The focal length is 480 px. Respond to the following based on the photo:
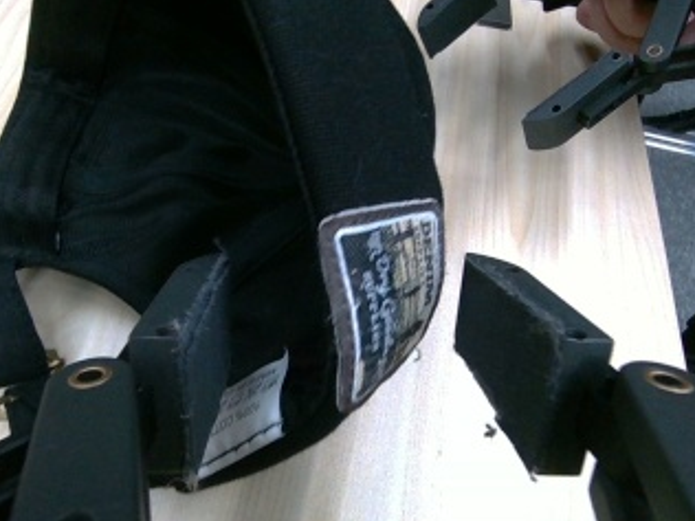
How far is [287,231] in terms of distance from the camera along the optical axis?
20.0 centimetres

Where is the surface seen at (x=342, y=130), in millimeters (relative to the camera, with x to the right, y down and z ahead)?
(-1, -22, 82)

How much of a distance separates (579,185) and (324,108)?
0.203 m

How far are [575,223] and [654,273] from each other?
39 mm

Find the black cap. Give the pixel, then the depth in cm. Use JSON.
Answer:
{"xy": [168, 161], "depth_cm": 20.8}

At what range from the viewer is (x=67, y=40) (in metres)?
0.204

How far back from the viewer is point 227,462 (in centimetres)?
14.7

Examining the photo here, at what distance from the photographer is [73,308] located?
6.97 inches

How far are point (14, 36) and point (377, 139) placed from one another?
0.271 meters

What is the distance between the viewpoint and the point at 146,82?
8.66 inches

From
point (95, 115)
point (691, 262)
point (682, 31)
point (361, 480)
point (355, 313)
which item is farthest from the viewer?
point (691, 262)

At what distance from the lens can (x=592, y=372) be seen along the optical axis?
0.075 metres

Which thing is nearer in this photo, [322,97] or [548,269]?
[322,97]

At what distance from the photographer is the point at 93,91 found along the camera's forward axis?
21.7 centimetres

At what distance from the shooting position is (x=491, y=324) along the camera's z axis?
9.4cm

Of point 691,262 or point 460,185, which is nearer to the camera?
point 460,185

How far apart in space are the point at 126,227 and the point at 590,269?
0.202 m

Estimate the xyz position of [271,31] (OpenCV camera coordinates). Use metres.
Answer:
(-0.013, -0.040, 0.082)
